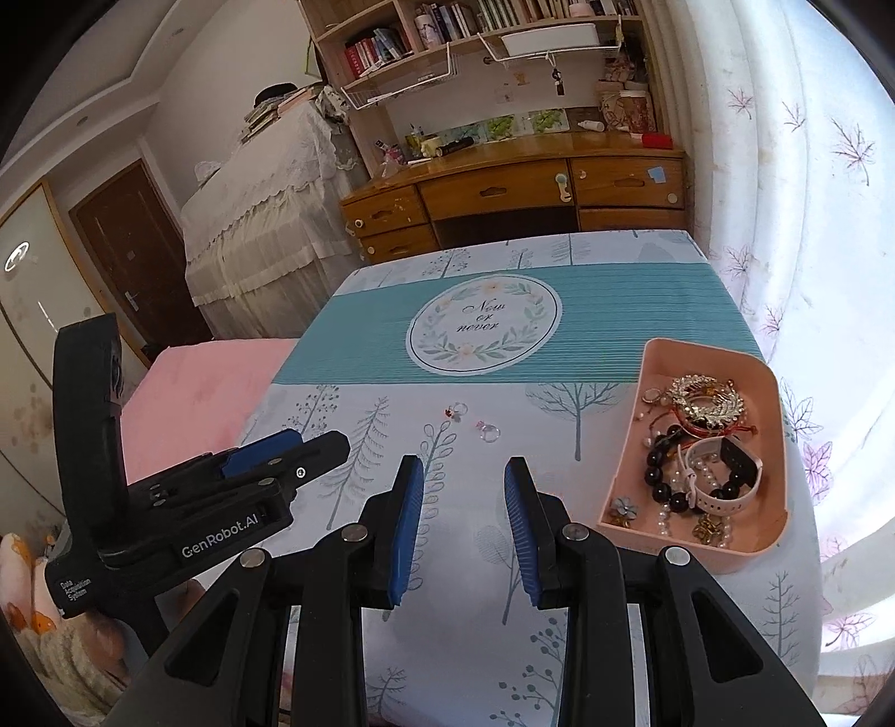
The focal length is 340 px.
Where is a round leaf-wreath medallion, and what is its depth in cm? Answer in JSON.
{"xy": [486, 324], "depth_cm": 42.3}
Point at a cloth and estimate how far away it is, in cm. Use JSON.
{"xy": [464, 632], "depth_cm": 19.5}
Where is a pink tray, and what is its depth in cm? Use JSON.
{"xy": [756, 379], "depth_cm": 22.0}
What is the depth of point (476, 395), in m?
0.347
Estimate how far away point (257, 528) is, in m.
0.105
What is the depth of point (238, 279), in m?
1.498
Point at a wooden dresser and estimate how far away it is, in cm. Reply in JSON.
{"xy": [585, 180], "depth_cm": 81.3}
